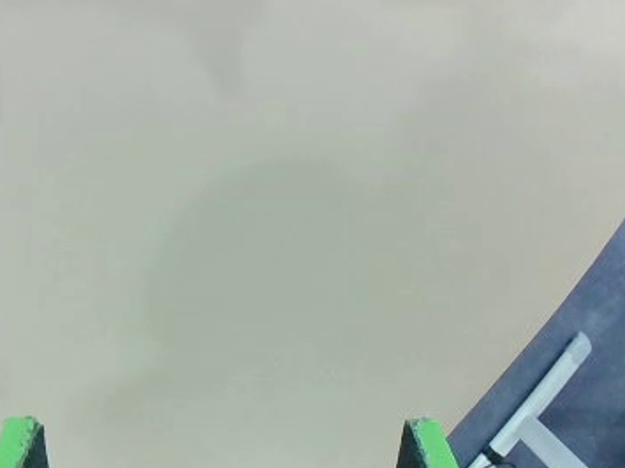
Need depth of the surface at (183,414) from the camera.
27.8 centimetres.
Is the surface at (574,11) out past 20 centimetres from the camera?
Yes.
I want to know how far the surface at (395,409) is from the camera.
30.8 centimetres.
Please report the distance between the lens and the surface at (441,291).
29.9 centimetres.
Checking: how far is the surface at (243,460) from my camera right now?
29.2 centimetres.
